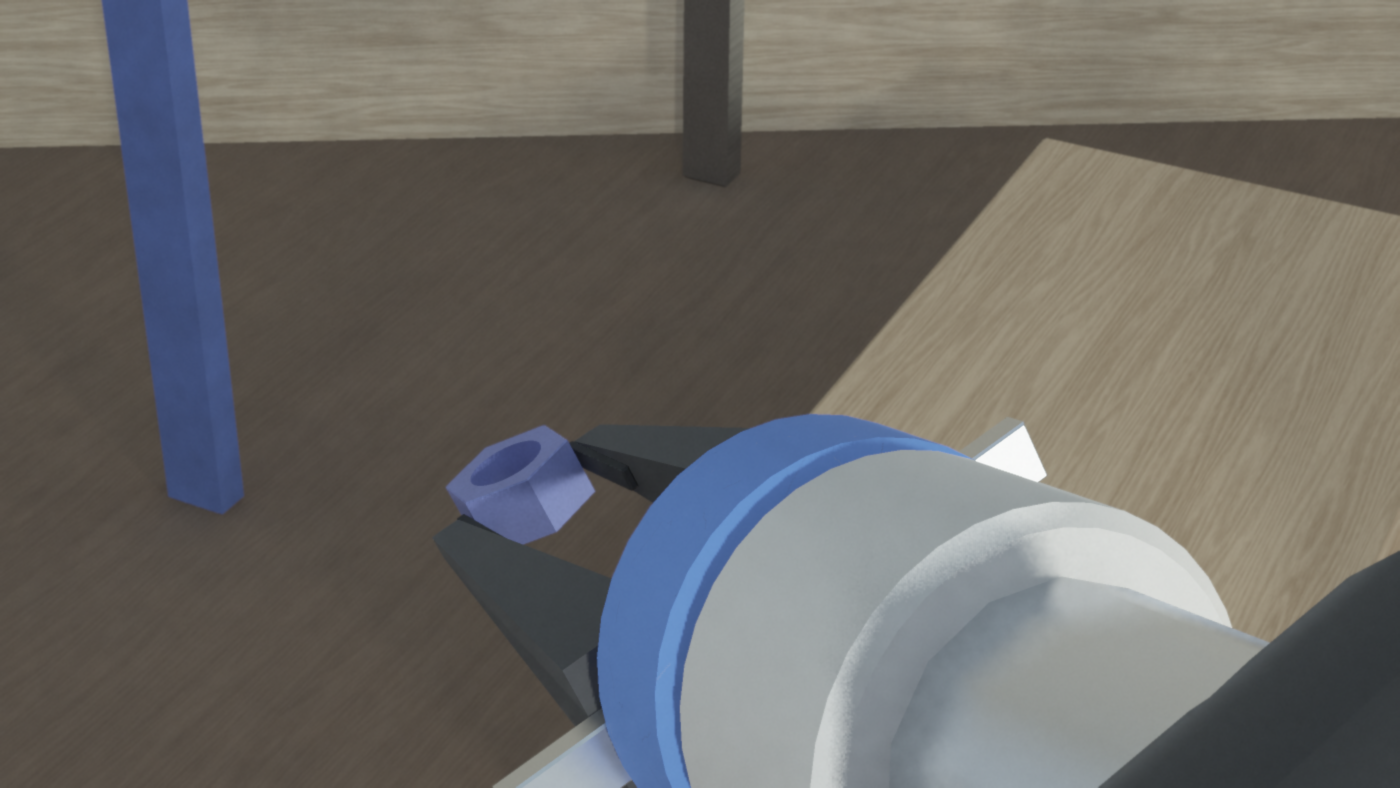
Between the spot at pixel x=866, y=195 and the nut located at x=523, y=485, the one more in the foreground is the nut located at x=523, y=485.
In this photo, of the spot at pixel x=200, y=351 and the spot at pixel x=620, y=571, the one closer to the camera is the spot at pixel x=620, y=571.
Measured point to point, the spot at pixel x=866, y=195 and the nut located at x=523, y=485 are 2118 mm apart.
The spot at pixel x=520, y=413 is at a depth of 2211 mm.
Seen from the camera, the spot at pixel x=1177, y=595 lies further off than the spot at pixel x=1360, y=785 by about 95 mm.
